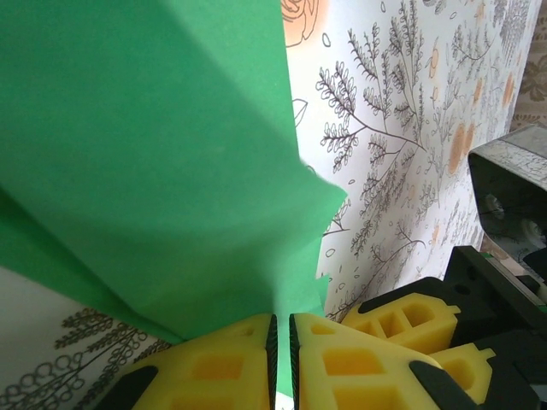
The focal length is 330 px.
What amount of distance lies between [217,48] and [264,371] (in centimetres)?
6.3

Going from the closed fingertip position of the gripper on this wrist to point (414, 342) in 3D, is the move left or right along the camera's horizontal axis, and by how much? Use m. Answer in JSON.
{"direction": "right", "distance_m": 0.051}

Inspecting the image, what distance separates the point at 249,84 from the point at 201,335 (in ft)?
0.19

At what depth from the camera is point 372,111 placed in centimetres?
12.4

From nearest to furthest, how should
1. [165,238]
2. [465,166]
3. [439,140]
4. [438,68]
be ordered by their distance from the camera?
[165,238]
[438,68]
[439,140]
[465,166]

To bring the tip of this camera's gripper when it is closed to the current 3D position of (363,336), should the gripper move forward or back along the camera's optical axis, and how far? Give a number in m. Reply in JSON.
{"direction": "back", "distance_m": 0.020}

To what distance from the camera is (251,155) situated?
7.7 cm

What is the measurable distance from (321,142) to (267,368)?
6.4 cm

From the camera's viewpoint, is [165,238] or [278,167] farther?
[278,167]

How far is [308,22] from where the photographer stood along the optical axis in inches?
3.32

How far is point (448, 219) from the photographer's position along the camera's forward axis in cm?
28.8

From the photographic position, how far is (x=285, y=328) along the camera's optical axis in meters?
0.10

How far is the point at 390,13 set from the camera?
118 millimetres

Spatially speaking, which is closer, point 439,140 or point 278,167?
point 278,167

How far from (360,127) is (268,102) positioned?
0.169 feet

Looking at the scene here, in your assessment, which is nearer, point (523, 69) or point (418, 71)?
point (418, 71)

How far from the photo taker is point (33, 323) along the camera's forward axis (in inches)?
1.98

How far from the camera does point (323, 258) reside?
0.395 ft

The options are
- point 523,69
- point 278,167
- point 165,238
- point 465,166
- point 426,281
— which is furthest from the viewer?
point 523,69

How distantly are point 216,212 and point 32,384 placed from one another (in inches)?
1.63

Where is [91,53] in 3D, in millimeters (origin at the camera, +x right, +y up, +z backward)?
(-27, 22, -48)

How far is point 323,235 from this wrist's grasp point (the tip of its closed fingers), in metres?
0.04

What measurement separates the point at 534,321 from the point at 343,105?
0.10 m

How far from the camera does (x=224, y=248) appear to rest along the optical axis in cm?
7.4

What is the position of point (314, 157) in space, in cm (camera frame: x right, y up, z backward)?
(1.2, 1.4, -10.1)

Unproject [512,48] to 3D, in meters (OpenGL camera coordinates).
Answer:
(0.252, 0.168, -0.352)

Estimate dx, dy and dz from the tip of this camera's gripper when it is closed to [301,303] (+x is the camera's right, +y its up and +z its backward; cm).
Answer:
(0.6, 0.3, -1.3)
